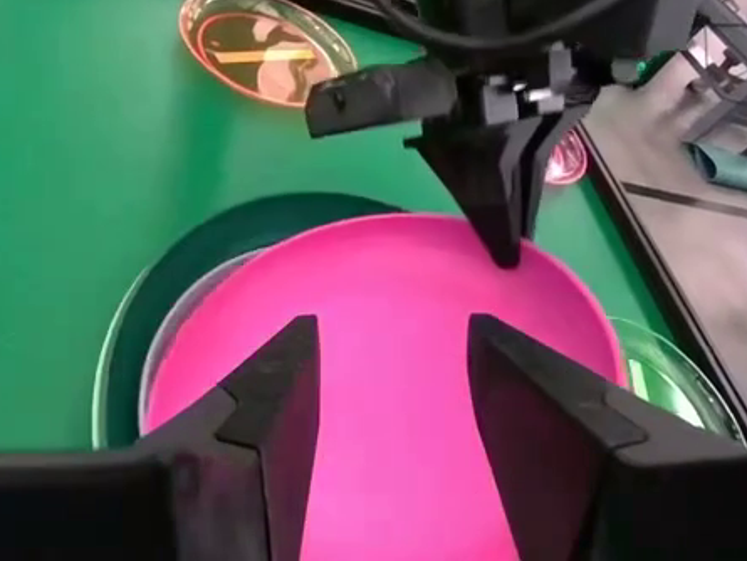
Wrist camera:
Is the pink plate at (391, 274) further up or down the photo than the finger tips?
Up.

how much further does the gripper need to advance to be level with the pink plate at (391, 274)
16.0 cm.

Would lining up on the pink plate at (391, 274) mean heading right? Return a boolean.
True

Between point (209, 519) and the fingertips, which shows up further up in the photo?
The fingertips.

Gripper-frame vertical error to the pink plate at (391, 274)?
Down: 4.8 cm.

